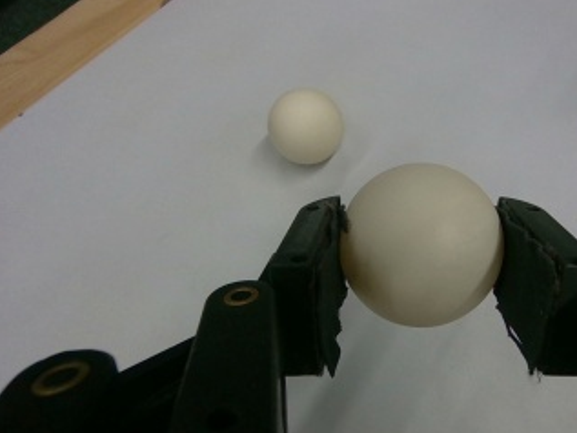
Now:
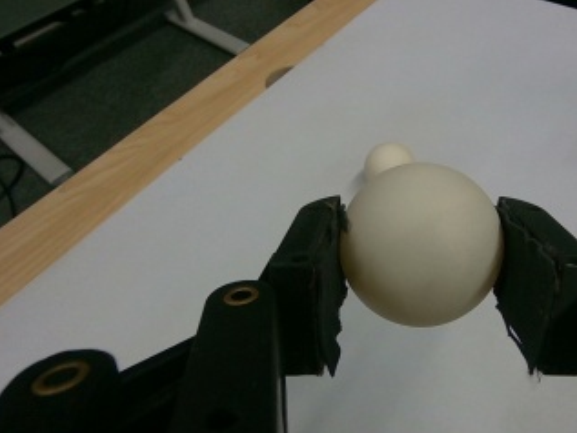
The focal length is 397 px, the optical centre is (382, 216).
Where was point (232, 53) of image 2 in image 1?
out of view
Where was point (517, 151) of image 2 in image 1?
[491, 98]
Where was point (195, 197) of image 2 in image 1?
[39, 169]
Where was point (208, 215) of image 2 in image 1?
[54, 196]
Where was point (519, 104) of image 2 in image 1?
[497, 32]
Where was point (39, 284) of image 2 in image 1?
out of view
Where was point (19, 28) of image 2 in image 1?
out of view
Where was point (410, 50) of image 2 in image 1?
out of view
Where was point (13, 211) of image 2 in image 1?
out of view
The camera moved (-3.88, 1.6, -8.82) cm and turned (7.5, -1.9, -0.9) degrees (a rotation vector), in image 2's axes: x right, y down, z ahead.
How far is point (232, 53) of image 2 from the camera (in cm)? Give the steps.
Match in image 1: out of view, so can't triangulate
Depth ~ 149.2 cm
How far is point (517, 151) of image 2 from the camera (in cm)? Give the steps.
Match in image 1: (491, 98)
Lens distortion: small
With the camera's turn undone = (491, 98) rotated by (-7.5, 1.9, 0.9) degrees = (503, 154)
Disparity in x = 503 - 517 = -14 px
Pixels from centre = 503 - 382 = 121 px
Depth = (focal length * move right - pixels from centre * move ahead) / disparity = (397 * (-3.88) - 121 * (-8.82)) / (-14) = (-1540.36 - (-1067.22)) / (-14) = -473.14 / (-14) = 33.8 cm
